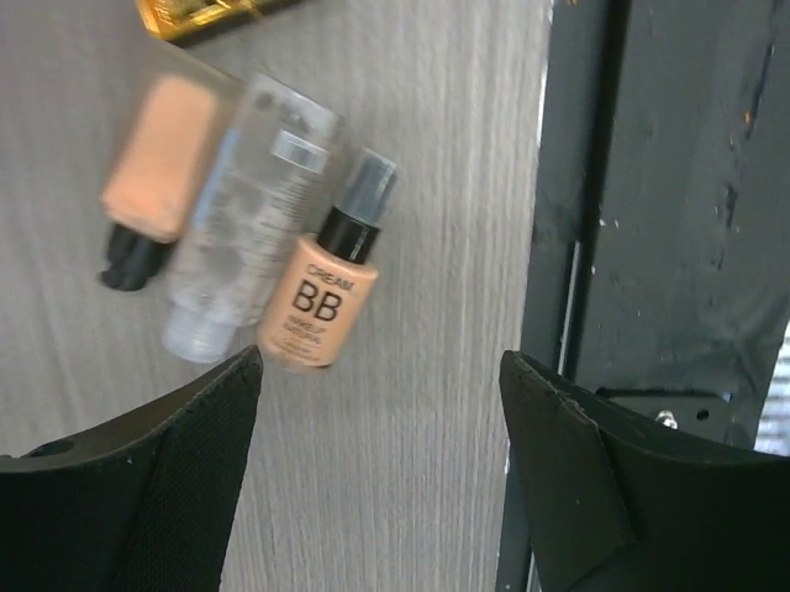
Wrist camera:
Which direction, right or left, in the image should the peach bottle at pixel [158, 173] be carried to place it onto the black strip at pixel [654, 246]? Right
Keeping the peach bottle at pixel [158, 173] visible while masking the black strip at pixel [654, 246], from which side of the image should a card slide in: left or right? Right
